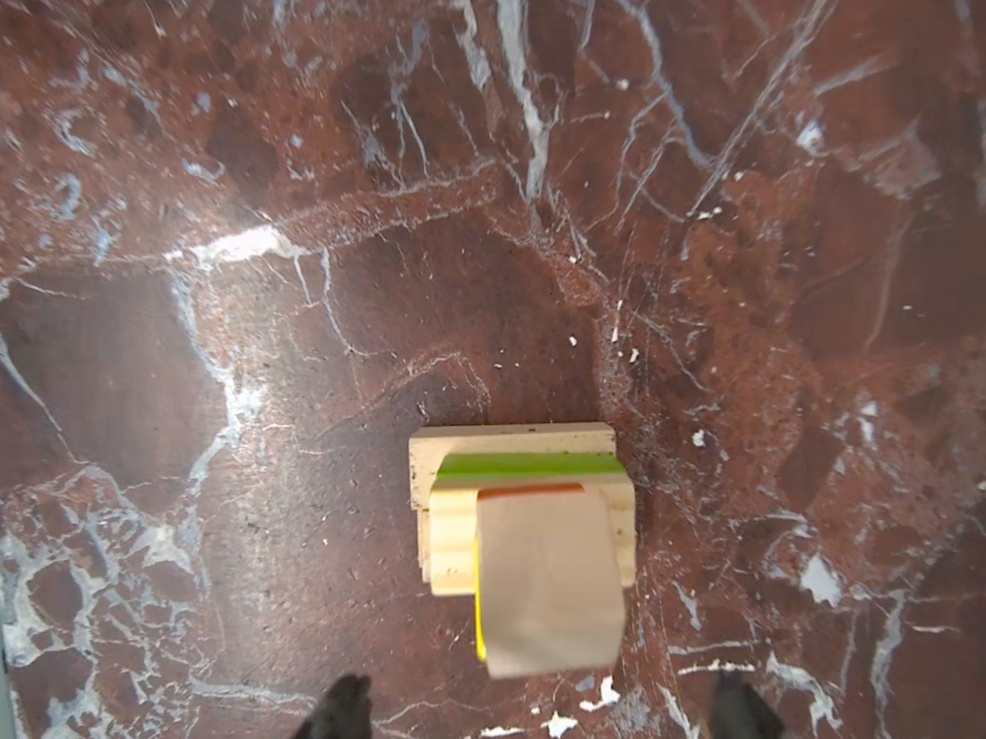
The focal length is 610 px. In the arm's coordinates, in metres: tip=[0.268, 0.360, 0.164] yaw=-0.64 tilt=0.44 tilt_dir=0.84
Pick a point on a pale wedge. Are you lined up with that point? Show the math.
Pale wedge: at (548, 580)
Spot straight below the gripper: (520, 607)
Error right in the image ≈ 0.006 m
Error up in the image ≈ 0.004 m
Image right, in the arm's axes = (cos(yaw), sin(yaw)) = (cos(-0.64), sin(-0.64)) = (0.802, -0.597)
Image up, in the arm's axes = (-sin(yaw), cos(yaw)) = (0.597, 0.802)
Move = error right * image right + error up * image up = 0.006 * (0.802, -0.597) + 0.004 * (0.597, 0.802) = (0.007, 0.000) m
Target = tip + move = (0.268, 0.360) + (0.007, 0.000) = (0.275, 0.360) m
Distance to move = sqrt(0.007^2 + 0.000^2) = 0.007 m
Lined up (within 0.02 m)? 0.007 < 0.02, so yes
